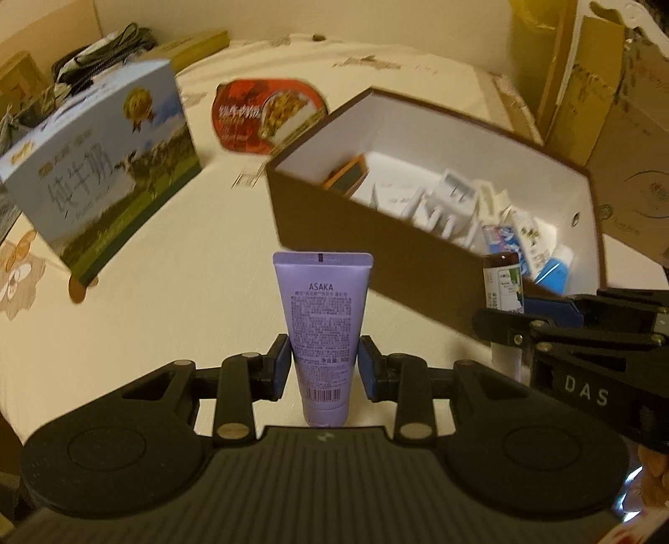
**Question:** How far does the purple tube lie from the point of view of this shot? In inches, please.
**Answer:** 5.5

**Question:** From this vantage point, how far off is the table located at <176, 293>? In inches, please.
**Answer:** 13.3

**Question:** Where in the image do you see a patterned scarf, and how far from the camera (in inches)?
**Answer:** no patterned scarf in view

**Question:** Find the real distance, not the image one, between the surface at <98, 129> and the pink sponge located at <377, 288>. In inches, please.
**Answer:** no pink sponge in view

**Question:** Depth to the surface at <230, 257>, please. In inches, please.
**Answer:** 14.4

